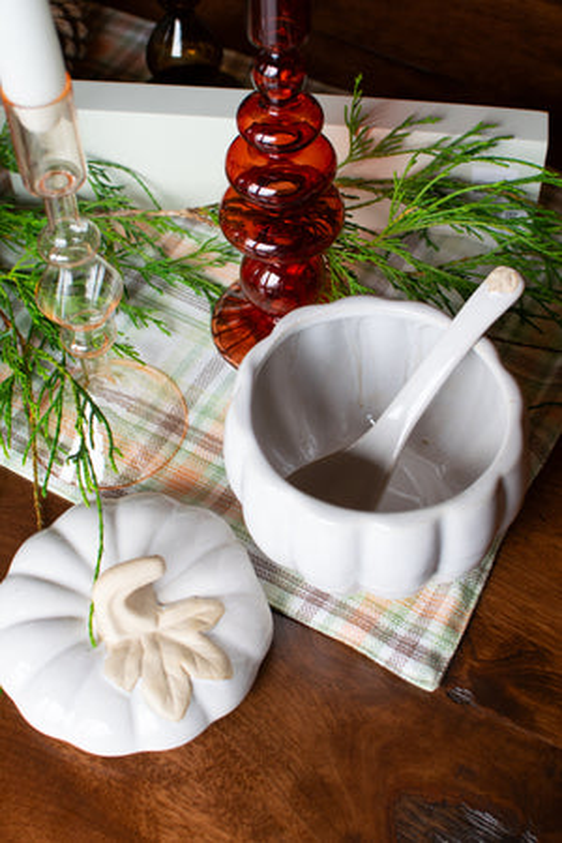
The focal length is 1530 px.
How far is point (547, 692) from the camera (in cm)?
67.9
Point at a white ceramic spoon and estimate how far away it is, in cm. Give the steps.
Location: (407, 407)
Endpoints: (328, 501), (516, 272)
Size in pixels = √((516 - 328)² + (501 - 272)²) = 296 px
Actual size ≈ 13.0 cm
Depth = focal length × actual size / size in pixels = 1530 × 13.0 / 296 = 67.2 cm
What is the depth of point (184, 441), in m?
0.755
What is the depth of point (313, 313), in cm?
68.0
